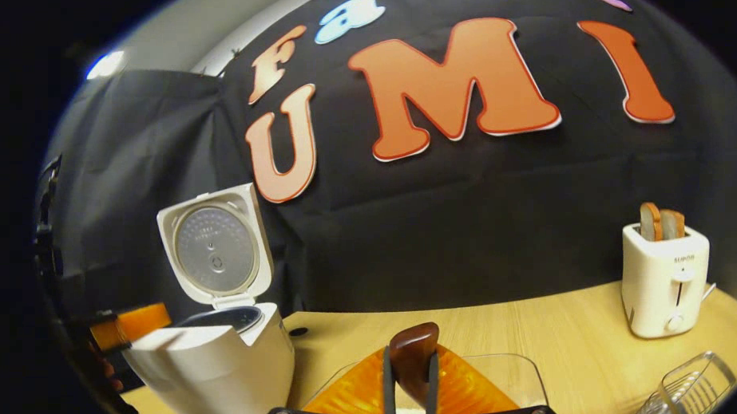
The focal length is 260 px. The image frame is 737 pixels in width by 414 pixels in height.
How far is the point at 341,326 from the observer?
0.587 metres

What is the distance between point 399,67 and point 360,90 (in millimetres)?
105

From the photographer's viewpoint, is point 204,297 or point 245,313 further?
point 204,297

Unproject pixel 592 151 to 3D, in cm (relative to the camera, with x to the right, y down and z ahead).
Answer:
(40.4, -13.8, 33.1)

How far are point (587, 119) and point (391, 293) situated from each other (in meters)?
0.617

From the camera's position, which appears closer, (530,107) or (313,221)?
(530,107)

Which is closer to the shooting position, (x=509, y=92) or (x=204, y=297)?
(x=509, y=92)

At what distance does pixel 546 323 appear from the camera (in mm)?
334

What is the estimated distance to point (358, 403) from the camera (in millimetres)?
73

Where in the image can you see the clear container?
[501,366]

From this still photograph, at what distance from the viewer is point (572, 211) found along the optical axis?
14.70 inches

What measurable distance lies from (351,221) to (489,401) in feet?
1.729

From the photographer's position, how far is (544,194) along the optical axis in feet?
1.296

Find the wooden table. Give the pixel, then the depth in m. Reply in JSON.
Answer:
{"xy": [581, 343], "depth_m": 0.235}

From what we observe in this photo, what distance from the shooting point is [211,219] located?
1.504 feet

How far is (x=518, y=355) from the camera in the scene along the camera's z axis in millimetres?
278

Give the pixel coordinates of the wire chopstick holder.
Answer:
(674,405)

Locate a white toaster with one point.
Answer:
(665, 275)

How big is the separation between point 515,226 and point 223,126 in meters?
1.099

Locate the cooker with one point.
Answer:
[215,359]

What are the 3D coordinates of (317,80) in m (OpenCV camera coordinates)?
(-0.145, -0.376, 0.589)

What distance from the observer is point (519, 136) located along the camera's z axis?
0.392 m

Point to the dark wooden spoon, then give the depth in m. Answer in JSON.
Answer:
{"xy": [414, 346], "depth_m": 0.105}
